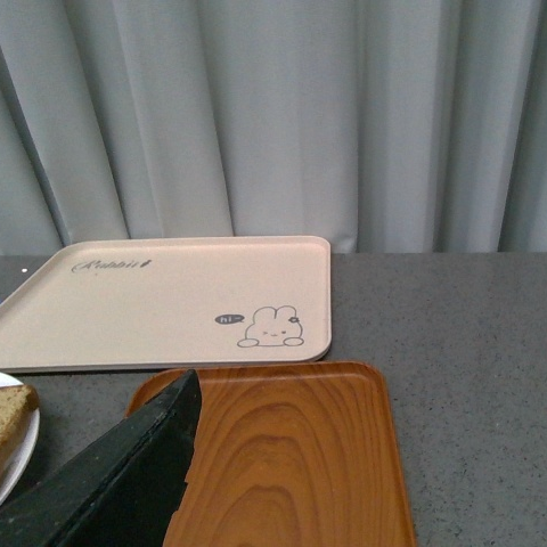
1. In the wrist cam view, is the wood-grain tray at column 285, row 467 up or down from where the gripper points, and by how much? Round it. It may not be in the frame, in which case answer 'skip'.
down by 23 centimeters
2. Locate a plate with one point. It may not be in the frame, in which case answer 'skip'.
column 24, row 465
